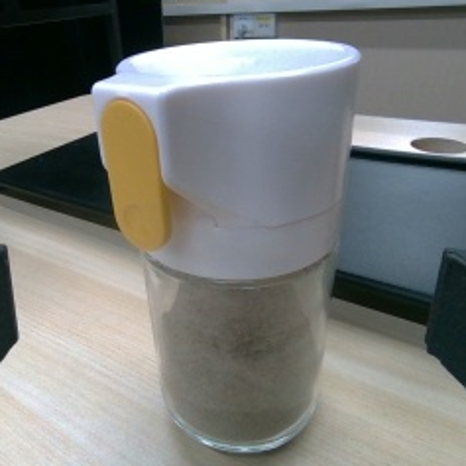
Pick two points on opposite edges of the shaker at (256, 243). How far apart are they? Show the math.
Real span ~ 5.9 cm
Edges: (122, 231), (330, 251)
Apparent span = sqrt((330 - 122)**2 + (251 - 231)**2) = 209 px
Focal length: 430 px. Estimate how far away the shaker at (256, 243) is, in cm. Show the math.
Distance from the camera = focal length * real span / apparent span = 430 * 5.9 / 209 = 12.1 cm
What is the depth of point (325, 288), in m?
0.13
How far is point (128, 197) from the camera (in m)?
0.10
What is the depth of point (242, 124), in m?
0.09
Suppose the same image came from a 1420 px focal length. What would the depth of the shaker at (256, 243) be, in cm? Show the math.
Distance from the camera = focal length * real span / apparent span = 1420 * 5.9 / 209 = 40.1 cm
